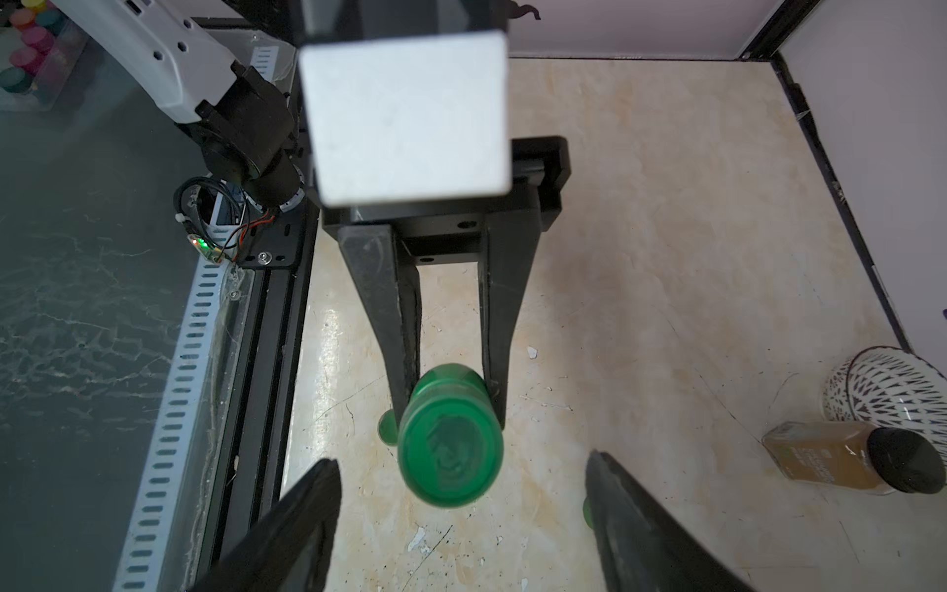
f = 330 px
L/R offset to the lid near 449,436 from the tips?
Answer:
5 mm left
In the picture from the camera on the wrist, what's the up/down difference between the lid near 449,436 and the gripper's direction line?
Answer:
3 mm up
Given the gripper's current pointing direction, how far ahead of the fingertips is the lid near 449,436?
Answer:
roughly 9 mm
